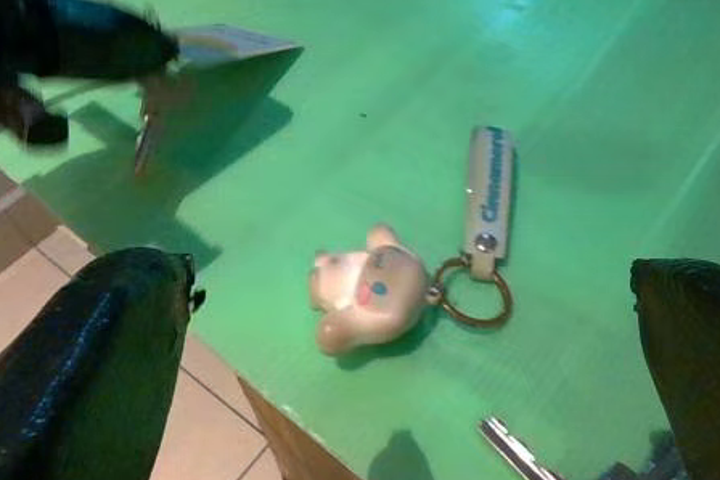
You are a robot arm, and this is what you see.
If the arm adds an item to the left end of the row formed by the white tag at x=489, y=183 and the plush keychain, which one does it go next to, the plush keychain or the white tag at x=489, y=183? The plush keychain
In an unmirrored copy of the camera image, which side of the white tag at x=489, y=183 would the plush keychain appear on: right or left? Left
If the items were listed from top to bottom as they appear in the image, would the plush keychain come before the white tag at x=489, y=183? No
